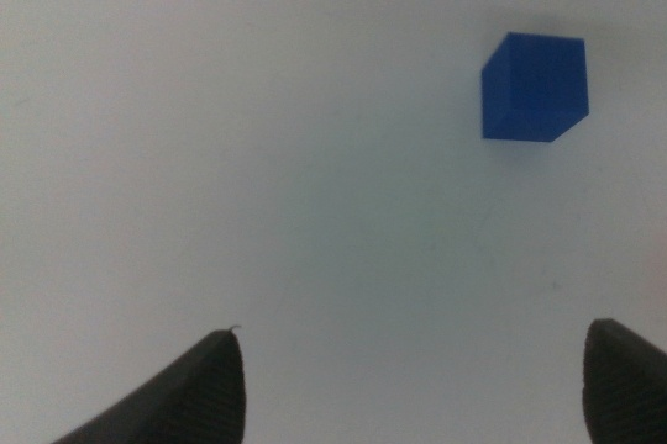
Q1. Determine the physical width of the blue cube. (in centimetres)
A1. My estimate is 7.0 cm.

Q2. How far away from the viewer does the blue cube sit in centimetres?
A2. Roughly 33.6 cm from the viewpoint.

